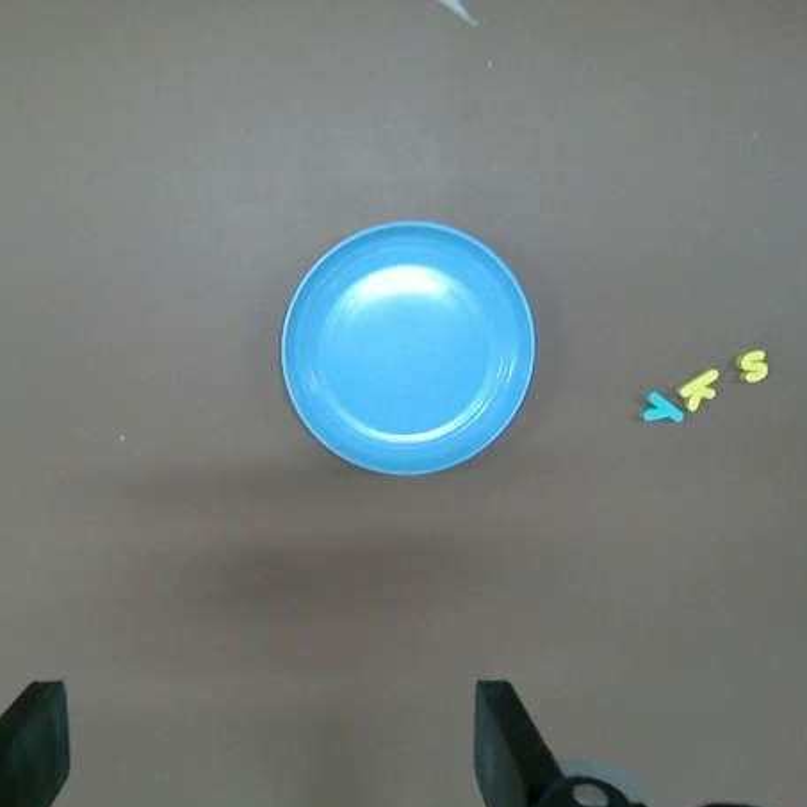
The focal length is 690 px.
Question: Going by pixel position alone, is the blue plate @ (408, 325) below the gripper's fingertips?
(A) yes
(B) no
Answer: (B) no

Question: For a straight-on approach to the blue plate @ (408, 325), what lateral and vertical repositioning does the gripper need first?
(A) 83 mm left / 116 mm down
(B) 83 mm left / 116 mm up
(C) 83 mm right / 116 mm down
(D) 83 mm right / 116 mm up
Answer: (D) 83 mm right / 116 mm up

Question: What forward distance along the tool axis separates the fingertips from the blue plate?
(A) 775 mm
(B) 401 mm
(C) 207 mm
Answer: (B) 401 mm

